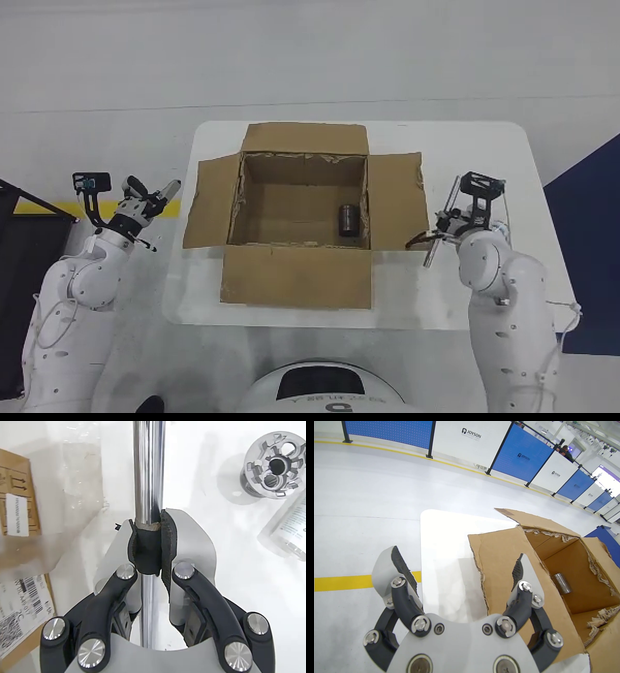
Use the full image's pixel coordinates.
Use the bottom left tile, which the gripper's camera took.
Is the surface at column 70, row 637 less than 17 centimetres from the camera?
Yes.
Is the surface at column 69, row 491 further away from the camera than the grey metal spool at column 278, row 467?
Yes.
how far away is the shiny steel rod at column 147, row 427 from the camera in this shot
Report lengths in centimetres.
It's 9.6 centimetres away.
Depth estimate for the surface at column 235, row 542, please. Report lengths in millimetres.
Approximately 222 millimetres.
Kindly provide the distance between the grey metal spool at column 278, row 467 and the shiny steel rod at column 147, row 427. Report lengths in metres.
They're about 0.120 metres apart.
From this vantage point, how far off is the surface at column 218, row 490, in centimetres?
I'd say 21.9 centimetres.
